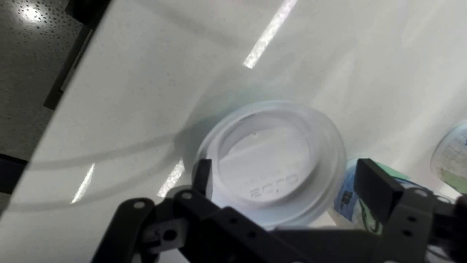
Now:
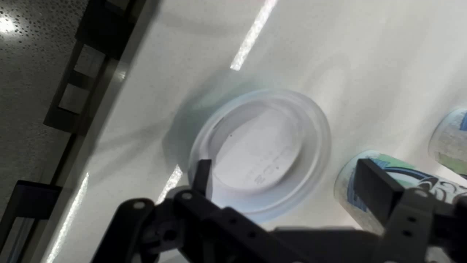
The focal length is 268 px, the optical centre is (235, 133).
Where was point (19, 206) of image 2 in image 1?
out of view
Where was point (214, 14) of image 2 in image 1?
out of view
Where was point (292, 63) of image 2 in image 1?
[279, 49]
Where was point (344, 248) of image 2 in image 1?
on the gripper
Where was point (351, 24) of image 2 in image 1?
[348, 14]
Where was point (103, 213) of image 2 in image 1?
[62, 189]
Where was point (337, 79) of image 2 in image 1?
[329, 73]
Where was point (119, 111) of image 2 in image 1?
[83, 79]
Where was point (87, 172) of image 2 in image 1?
[46, 142]
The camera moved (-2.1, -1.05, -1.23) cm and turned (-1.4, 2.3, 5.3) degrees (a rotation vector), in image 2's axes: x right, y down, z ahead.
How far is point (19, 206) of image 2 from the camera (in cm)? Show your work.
In image 1: out of view, so can't triangulate
Estimated depth: about 25.0 cm
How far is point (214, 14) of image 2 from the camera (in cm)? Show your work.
In image 1: out of view, so can't triangulate
Estimated depth: about 13.6 cm
